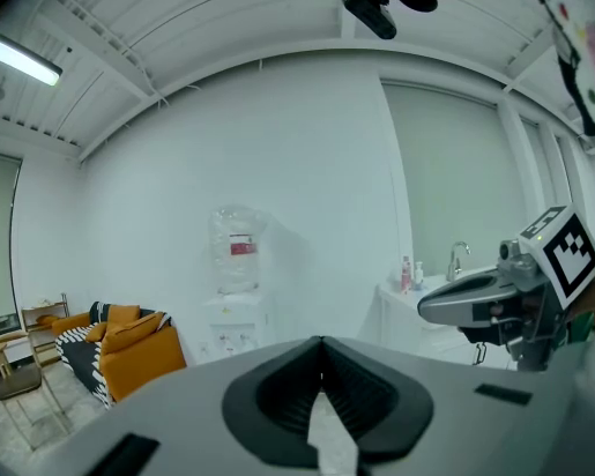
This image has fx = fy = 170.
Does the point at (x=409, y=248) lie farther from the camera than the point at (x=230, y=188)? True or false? False.
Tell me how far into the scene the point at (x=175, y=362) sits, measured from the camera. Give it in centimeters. 108.8 cm.
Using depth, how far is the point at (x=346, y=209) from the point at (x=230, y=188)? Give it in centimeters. 79.5 cm.
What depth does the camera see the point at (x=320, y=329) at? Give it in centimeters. 101.6 cm.
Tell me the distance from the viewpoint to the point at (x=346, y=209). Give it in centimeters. 103.3 cm.
